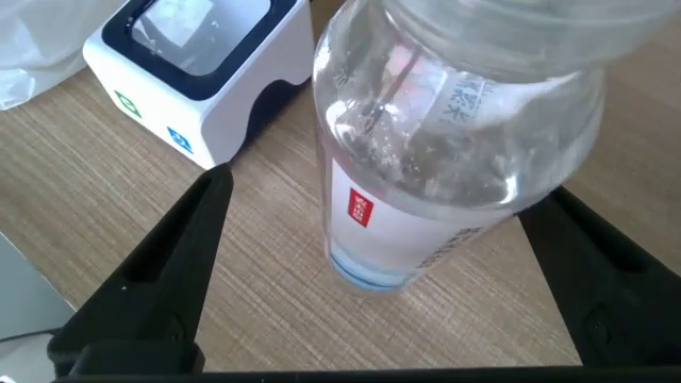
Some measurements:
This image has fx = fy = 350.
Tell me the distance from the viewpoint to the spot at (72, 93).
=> About 250 millimeters.
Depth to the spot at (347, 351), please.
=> The spot at (347, 351) sits about 193 millimeters away.
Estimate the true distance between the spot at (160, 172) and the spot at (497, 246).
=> roughly 224 millimeters
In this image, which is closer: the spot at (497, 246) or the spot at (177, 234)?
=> The spot at (177, 234) is nearer.
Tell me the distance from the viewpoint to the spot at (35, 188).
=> I'd say 221 millimeters.
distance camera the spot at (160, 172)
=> It's about 229 millimeters away.
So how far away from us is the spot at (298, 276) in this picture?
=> That's 208 millimeters.
